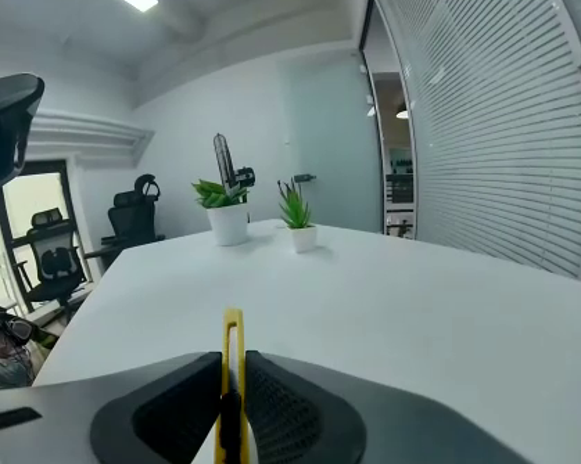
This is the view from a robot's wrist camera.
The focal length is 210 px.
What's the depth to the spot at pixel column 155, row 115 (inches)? The camera is 93.8 in from the spot at pixel column 155, row 115.
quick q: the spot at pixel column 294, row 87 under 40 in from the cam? no
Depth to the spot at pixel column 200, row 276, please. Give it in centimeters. About 32.0 cm from the camera.
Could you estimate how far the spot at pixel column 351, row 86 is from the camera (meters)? It's roughly 2.010 m from the lens.
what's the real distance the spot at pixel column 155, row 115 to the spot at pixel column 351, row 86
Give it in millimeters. My estimate is 2525 mm.
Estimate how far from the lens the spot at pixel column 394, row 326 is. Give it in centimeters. The camera is 18.4 cm from the spot at pixel column 394, row 326.
